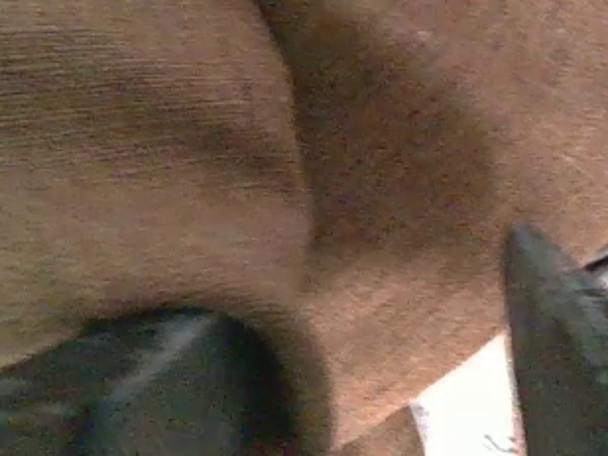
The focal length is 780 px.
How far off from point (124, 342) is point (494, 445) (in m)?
0.205

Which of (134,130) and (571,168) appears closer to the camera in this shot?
(134,130)

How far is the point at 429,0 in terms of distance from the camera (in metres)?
0.134

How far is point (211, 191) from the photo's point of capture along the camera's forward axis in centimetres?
11.3

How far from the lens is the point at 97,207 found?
0.349 feet

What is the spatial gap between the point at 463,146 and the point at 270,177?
1.39 inches

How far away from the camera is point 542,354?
4.11 inches

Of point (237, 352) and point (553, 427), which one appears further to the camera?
point (237, 352)

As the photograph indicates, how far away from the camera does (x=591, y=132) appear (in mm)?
140

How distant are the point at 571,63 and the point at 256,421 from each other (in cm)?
8.5

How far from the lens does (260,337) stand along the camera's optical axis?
0.114 metres

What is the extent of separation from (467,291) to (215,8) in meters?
0.065

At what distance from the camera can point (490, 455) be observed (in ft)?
0.883

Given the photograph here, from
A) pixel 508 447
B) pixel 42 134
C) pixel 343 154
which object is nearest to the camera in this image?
pixel 42 134

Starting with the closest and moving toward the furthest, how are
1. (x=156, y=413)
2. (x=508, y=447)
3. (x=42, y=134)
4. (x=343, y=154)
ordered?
1. (x=156, y=413)
2. (x=42, y=134)
3. (x=343, y=154)
4. (x=508, y=447)

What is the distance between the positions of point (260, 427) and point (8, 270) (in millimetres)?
52

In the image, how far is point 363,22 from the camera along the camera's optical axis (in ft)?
0.404

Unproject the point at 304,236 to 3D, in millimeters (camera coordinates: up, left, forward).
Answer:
(-1, 0, 121)

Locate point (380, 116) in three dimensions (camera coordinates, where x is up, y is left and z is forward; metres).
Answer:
(0.019, -0.013, 0.129)

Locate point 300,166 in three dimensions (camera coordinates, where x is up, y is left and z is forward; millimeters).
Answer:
(10, 0, 122)

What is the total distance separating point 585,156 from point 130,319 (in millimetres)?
87

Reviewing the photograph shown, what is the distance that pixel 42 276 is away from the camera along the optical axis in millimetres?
101

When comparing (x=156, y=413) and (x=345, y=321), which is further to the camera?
(x=345, y=321)
